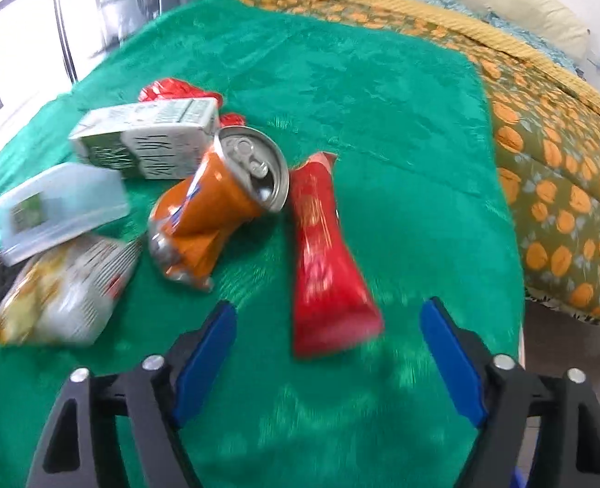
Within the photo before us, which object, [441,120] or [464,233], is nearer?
[464,233]

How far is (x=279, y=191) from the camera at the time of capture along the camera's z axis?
15.5cm

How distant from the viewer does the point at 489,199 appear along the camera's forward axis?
0.201 m

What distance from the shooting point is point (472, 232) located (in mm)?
179

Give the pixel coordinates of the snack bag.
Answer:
(64,293)

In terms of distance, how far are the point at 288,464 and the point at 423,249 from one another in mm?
148

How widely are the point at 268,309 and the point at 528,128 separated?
42.7 centimetres

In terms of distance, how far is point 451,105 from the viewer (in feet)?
0.934

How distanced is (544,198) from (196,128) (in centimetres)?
41.7

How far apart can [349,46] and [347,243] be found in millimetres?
366

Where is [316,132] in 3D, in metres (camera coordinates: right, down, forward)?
(0.013, -0.096, 0.233)

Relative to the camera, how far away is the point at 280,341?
0.448 ft

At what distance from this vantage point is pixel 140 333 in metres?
0.132

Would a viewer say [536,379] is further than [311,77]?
No

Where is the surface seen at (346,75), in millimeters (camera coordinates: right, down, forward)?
(53, -209, 303)

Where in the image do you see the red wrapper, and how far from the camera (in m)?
(327,266), 0.131 m

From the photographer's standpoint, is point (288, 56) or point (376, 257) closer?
point (376, 257)

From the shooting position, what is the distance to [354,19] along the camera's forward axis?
1.712 ft

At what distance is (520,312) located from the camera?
5.55 inches
